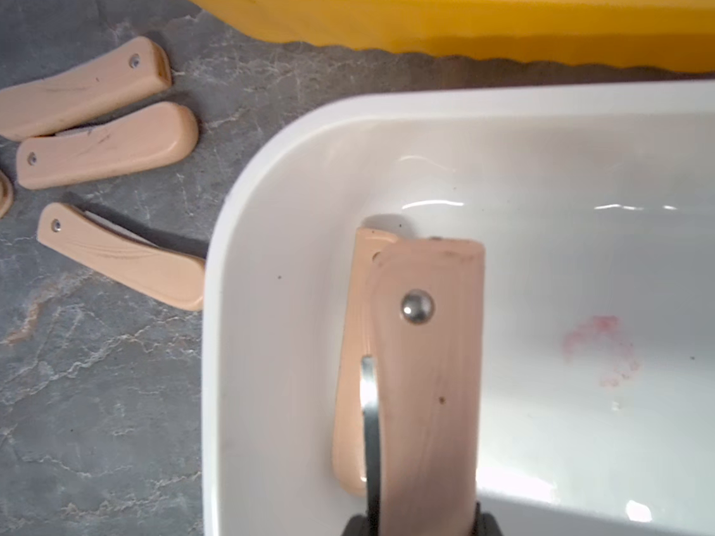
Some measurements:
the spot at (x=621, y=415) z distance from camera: 13.8 cm
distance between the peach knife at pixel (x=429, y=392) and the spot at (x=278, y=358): 8.0 cm
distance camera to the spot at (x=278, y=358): 14.6 cm
